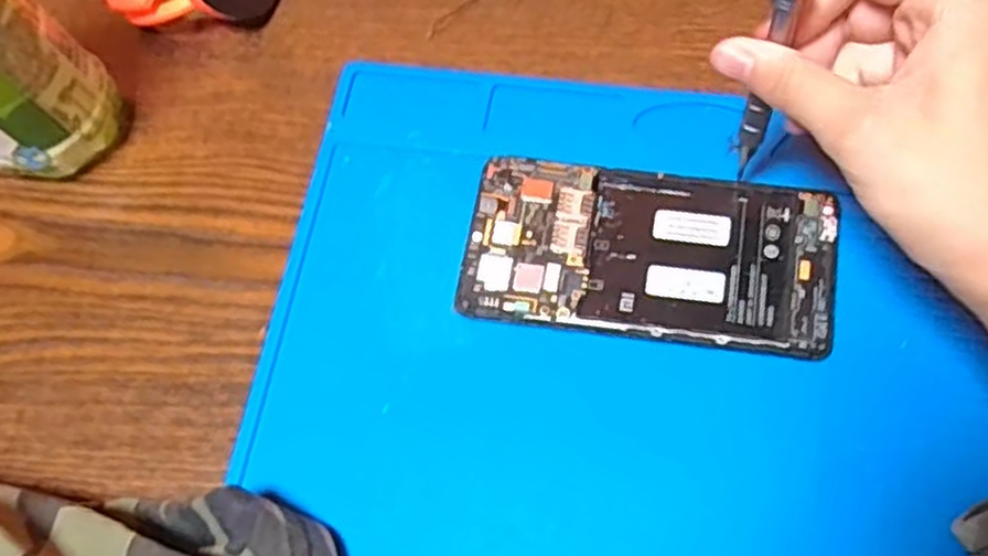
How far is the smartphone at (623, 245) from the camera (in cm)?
33.8
